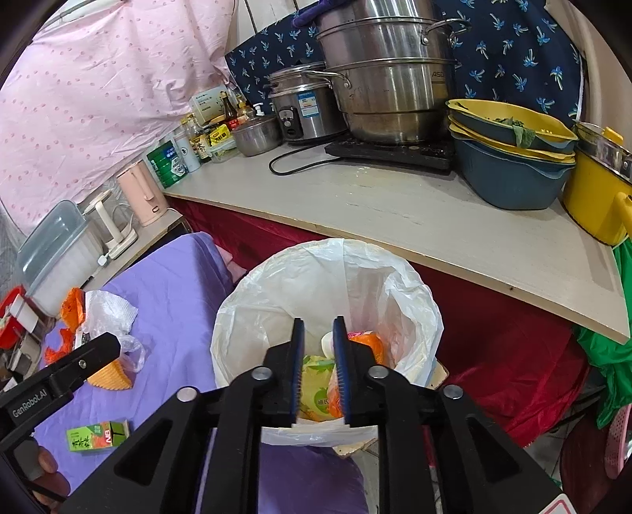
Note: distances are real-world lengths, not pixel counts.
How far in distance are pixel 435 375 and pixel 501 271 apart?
0.28 metres

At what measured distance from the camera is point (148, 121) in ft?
2.46

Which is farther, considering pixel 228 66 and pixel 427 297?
pixel 228 66

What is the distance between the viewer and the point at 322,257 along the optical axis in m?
0.34

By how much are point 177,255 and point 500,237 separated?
1.961 ft

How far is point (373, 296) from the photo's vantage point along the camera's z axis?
340 mm

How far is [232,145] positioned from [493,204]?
0.87 metres

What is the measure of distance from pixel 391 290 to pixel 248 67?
121.0 centimetres

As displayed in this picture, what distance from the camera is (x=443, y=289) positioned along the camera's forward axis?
292mm

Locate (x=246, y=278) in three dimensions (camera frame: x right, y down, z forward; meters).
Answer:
(-0.098, 0.018, 0.327)

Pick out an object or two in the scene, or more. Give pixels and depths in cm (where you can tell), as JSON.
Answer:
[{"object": "bin", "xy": [328, 316]}, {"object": "purple counter", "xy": [174, 292], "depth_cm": 39.0}]

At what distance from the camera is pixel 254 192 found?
0.52m

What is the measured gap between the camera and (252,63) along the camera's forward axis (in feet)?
2.69

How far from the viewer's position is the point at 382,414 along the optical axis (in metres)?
0.06

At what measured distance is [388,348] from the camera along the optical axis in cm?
35.4

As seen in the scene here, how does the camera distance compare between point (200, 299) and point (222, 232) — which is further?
point (222, 232)

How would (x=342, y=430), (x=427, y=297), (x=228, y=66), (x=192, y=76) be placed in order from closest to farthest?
(x=342, y=430)
(x=427, y=297)
(x=192, y=76)
(x=228, y=66)

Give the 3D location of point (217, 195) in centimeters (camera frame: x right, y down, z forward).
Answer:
(-26.0, -18.0, 57.9)
